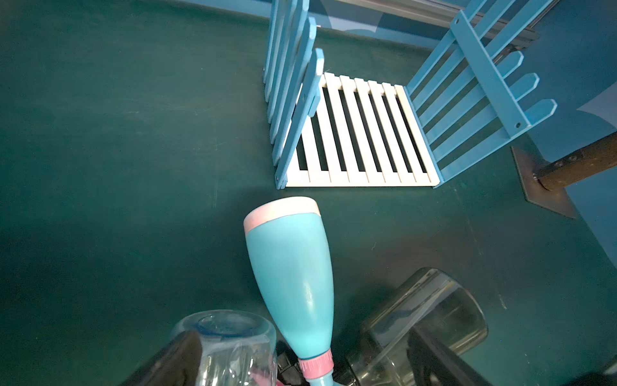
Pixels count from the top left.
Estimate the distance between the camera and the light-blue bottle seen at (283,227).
7.7 inches

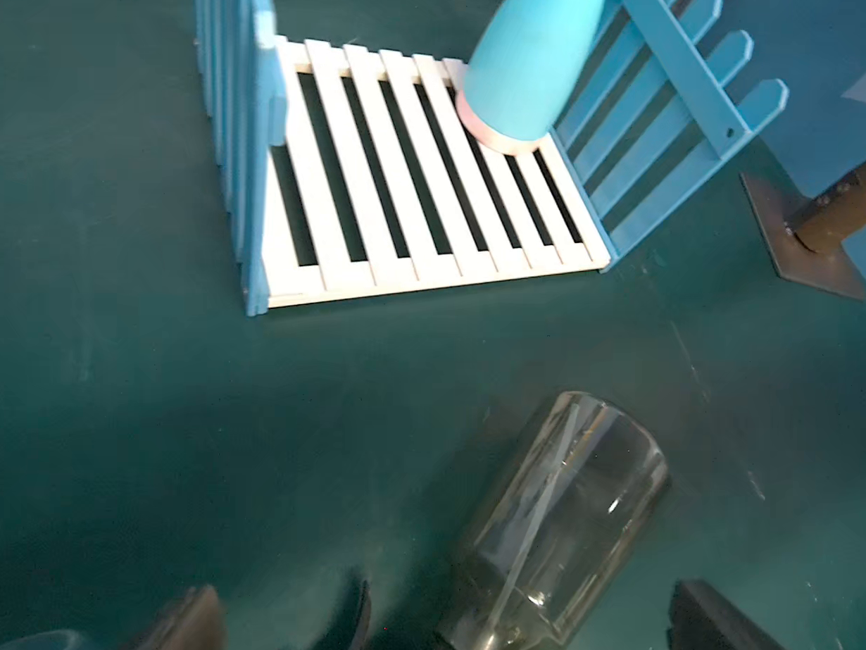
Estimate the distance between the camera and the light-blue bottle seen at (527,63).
13.2 inches

